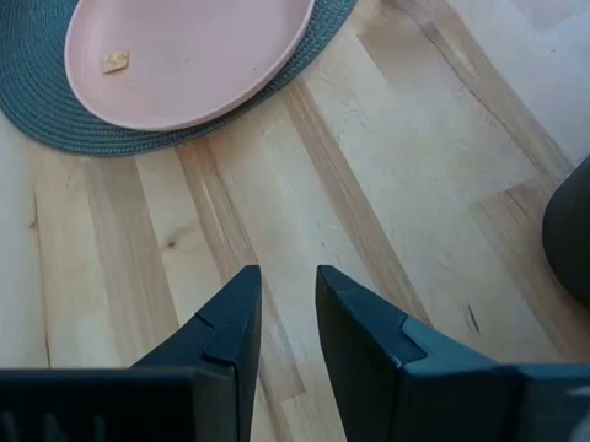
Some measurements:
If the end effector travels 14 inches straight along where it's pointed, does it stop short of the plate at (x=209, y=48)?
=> no
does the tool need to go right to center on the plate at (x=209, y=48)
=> no
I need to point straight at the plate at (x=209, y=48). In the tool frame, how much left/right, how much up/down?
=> left 1.9 inches; up 2.8 inches
